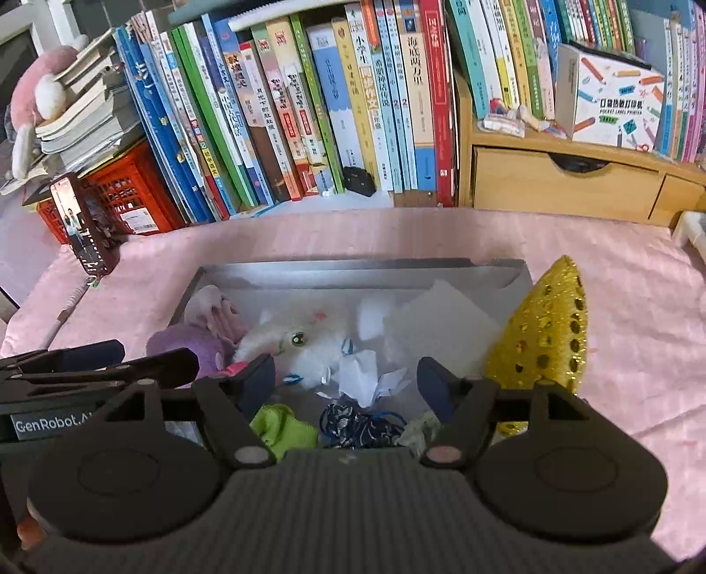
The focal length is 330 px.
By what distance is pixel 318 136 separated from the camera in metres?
0.343

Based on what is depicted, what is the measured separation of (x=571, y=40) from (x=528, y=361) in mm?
334

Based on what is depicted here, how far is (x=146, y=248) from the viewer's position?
0.392 metres

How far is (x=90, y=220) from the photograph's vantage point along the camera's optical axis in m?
0.343

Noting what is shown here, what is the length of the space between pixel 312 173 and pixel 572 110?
306 mm

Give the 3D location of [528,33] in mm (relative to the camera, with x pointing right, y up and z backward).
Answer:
(182, 253, -225)

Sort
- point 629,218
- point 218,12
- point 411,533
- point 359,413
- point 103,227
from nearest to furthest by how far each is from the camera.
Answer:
point 411,533 < point 359,413 < point 218,12 < point 629,218 < point 103,227

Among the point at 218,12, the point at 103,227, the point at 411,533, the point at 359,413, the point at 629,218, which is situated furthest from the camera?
the point at 103,227

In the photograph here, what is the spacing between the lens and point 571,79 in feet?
0.707

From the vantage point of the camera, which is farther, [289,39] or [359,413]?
[289,39]

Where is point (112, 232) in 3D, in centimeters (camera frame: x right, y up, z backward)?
(-37.3, 7.9, -41.6)

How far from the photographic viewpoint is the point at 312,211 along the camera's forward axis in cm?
39.2

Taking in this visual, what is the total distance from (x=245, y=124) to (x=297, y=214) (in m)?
0.125

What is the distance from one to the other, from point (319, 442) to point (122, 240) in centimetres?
44.6

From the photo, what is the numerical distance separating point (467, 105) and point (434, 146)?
7.5 centimetres

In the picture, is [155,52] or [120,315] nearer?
[155,52]

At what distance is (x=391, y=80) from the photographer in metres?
0.283

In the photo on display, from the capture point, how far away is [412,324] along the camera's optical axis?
0.675 feet

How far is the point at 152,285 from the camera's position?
34.5 cm

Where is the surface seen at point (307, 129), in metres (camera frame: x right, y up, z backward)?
(-0.047, 0.168, -0.334)

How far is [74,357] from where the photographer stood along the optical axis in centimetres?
16.0

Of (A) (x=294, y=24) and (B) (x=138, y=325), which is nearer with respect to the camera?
(A) (x=294, y=24)

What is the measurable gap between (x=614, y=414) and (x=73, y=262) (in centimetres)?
75.2
